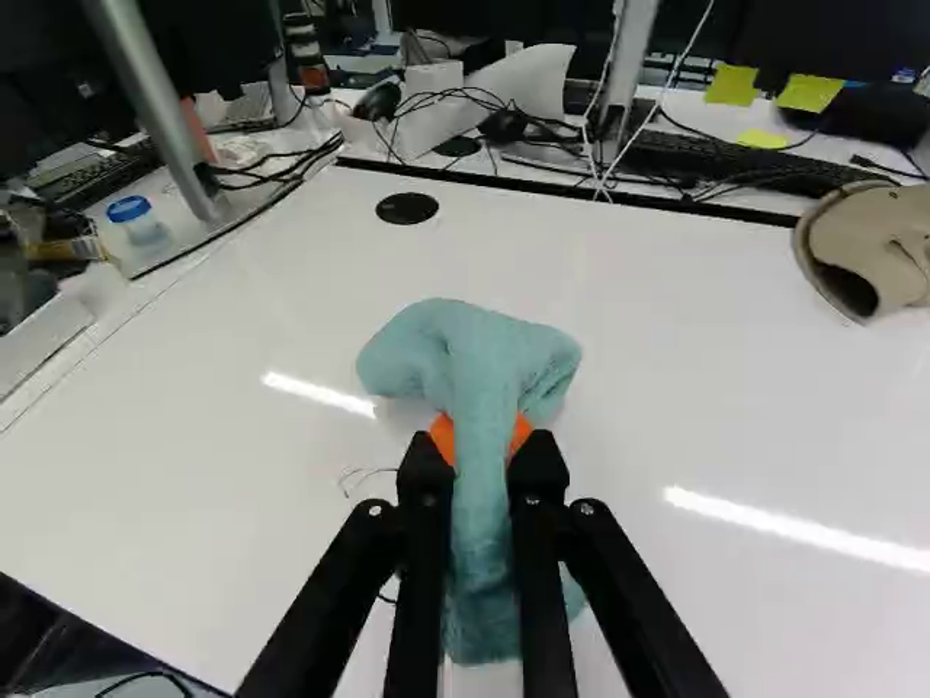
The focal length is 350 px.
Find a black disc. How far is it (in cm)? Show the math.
Pixel: (407, 208)
Edges: (375, 208), (438, 208)
Apparent size = 438 - 375 = 63 px
Actual size ≈ 8.8 cm
Depth = focal length × actual size / apparent size = 350 × 8.8 / 63 = 48.9 cm
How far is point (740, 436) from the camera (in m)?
0.274
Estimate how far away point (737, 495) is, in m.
0.245
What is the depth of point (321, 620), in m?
0.090
